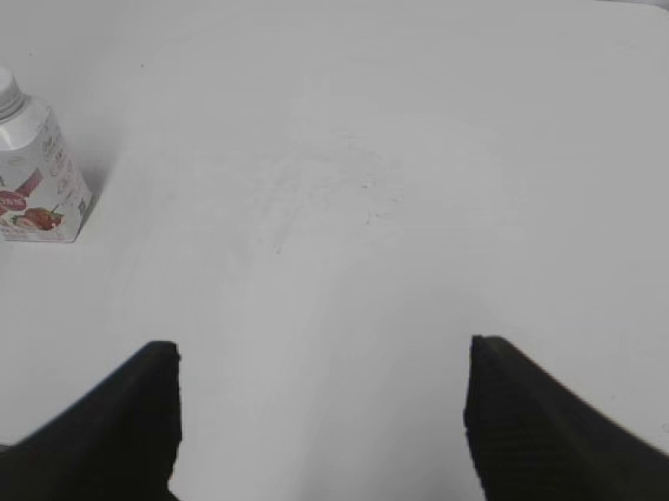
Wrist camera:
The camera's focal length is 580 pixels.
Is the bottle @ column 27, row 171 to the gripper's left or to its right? Left
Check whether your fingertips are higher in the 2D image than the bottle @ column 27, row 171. No
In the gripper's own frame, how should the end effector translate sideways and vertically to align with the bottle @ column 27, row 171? Left: 19.3 cm; down: 3.2 cm
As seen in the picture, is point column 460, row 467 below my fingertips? Yes
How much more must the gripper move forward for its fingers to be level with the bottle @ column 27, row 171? ~28.2 cm
